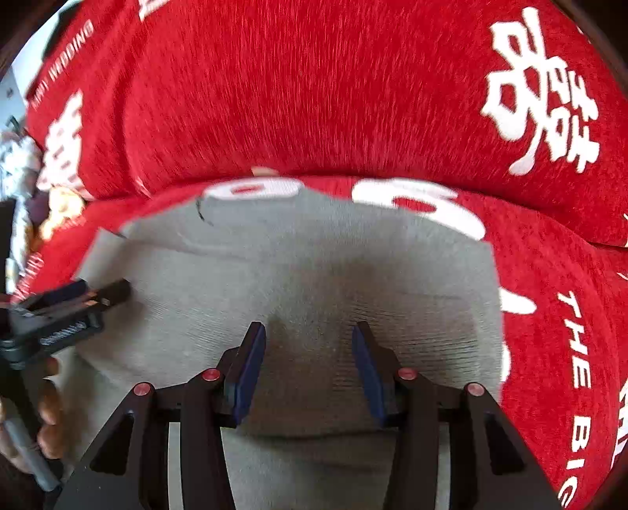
Operator: Need depth of the spot at <272, 274> from the camera. In centimetres, please.
Robot: around 17.8 cm
Operator: Depth to the spot at <226, 422>, please. In centimetres, please.
Robot: around 6.5 cm
Operator: From where this photo was taken, how far away is the spot at <248, 203>? In centimetres, please.
Robot: around 25.6 cm
Operator: Range to the spot at <471, 150>? In centimetres, please.
Robot: around 17.4 cm
Operator: Let me know whether the spot at <234, 253> is farther from the camera than 40 cm. Answer yes or no.
Robot: no
Operator: closer one? the spot at <434, 231> / the spot at <179, 234>
Robot: the spot at <434, 231>
